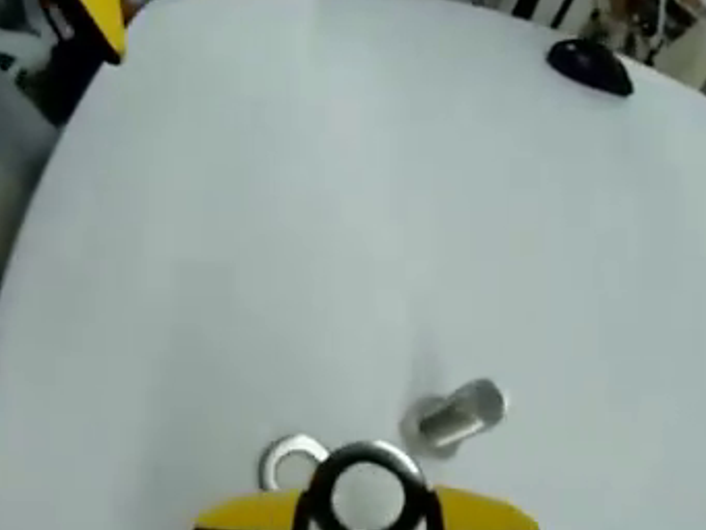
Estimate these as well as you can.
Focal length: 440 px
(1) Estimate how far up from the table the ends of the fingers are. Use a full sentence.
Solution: The tool tip's height over the table is 2.7 in.
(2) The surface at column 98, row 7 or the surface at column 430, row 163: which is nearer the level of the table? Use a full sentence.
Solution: Of the surface at column 98, row 7 and the surface at column 430, row 163, the surface at column 430, row 163 is lower.
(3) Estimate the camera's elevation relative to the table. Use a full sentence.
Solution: The camera is 8.1 in above the table.
